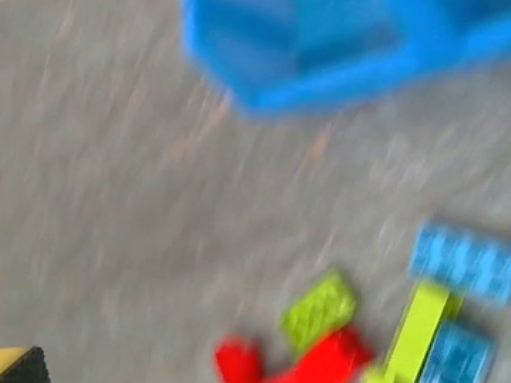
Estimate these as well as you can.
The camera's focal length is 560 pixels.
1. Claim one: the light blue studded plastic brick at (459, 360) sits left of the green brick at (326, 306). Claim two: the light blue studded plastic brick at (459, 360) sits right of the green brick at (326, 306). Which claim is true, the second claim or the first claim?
the second claim
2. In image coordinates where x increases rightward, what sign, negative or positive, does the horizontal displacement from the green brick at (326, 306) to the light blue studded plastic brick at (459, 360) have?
positive
